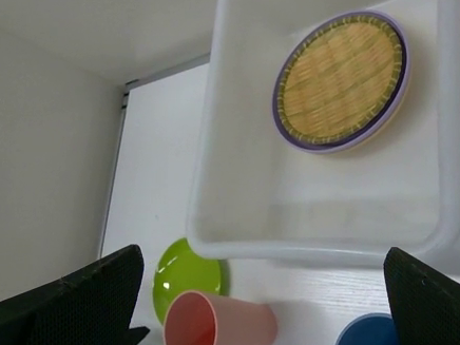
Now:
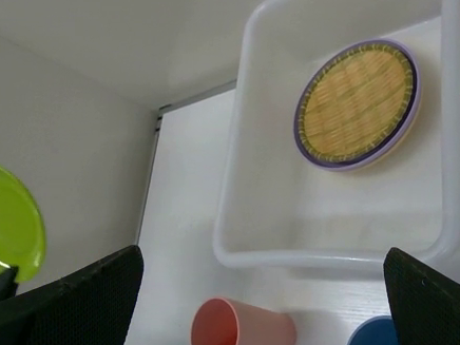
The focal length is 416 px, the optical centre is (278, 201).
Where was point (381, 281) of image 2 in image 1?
[368, 271]
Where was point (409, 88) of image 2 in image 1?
[398, 64]
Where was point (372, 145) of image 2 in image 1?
[358, 125]
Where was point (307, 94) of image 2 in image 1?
[287, 70]
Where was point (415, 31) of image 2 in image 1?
[403, 2]
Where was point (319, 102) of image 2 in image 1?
[299, 79]
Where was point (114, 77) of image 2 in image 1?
[74, 49]
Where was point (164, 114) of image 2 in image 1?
[130, 90]
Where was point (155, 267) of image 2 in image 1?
hidden
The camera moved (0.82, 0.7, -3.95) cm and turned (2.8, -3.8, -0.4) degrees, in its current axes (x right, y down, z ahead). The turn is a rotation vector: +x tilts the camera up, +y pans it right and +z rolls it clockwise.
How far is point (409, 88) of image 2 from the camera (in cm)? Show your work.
Same point in image 1: (398, 64)
Lens distortion: small
Without the rotation = (398, 64) rotated by (-2.8, 3.8, 0.4) degrees = (427, 84)
Shift in x = 427 - 409 = 18 px
Pixels from centre = 427 - 278 = 149 px
Depth = (focal length * move right - pixels from centre * move ahead) / shift = (416 * 0.82 - 149 * (-3.95)) / 18 = (341.12 - (-588.55)) / 18 = 929.67 / 18 = 51.6 cm
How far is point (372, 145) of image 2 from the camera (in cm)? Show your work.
Same point in image 1: (358, 125)
Lens distortion: small
Without the rotation = (358, 125) rotated by (-2.8, 3.8, 0.4) degrees = (387, 146)
Shift in x = 387 - 372 = 15 px
Pixels from centre = 387 - 278 = 109 px
Depth = (focal length * move right - pixels from centre * move ahead) / shift = (416 * 0.82 - 109 * (-3.95)) / 15 = (341.12 - (-430.55)) / 15 = 771.67 / 15 = 51.4 cm
